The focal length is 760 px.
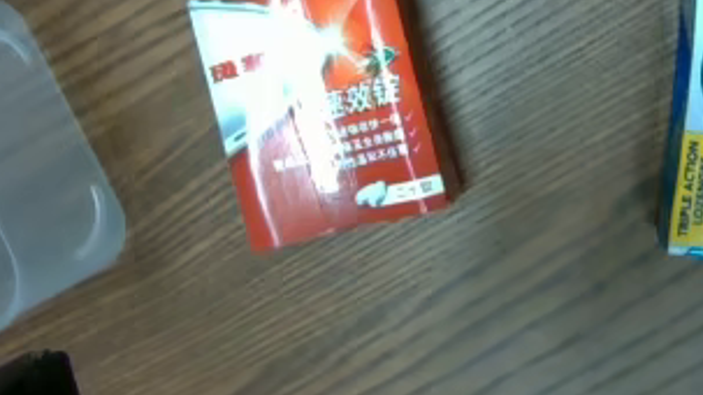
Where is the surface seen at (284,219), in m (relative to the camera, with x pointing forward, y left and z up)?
(0.251, 0.021, -0.007)

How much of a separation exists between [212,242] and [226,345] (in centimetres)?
4.0

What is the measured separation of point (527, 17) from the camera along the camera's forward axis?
24.5cm

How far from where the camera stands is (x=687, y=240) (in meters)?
0.218

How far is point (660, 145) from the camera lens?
241 mm

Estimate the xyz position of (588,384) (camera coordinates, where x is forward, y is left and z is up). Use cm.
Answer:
(26.4, -8.3, -6.5)

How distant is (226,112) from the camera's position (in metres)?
0.248

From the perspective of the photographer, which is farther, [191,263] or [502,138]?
[191,263]

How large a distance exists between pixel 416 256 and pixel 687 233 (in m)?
0.095

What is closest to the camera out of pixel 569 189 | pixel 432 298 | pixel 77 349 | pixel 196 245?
pixel 569 189

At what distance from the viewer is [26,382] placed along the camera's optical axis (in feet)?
0.303

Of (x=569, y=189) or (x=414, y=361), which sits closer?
(x=569, y=189)

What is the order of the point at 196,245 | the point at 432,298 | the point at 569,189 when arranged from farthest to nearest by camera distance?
the point at 196,245, the point at 432,298, the point at 569,189

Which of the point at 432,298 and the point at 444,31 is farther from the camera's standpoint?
the point at 432,298

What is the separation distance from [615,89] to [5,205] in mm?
196

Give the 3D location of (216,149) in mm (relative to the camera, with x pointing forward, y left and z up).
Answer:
(286, 49, 18)

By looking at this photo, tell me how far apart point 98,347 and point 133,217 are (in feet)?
0.184

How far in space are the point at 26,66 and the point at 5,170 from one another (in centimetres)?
5.4

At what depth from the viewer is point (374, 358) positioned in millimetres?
285

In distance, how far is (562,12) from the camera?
242 millimetres

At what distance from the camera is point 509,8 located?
246mm

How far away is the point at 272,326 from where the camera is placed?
294mm

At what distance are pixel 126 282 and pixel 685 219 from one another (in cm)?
20.9
